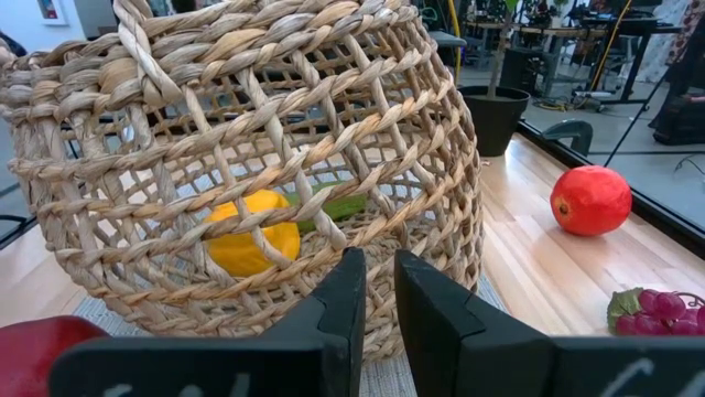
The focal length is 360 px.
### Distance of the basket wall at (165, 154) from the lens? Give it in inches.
4.7

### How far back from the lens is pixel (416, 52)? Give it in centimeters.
14.5

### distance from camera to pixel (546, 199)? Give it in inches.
18.5

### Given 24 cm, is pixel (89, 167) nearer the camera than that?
yes

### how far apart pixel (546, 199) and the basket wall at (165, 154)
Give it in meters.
0.476

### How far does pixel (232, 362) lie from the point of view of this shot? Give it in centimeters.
3.5

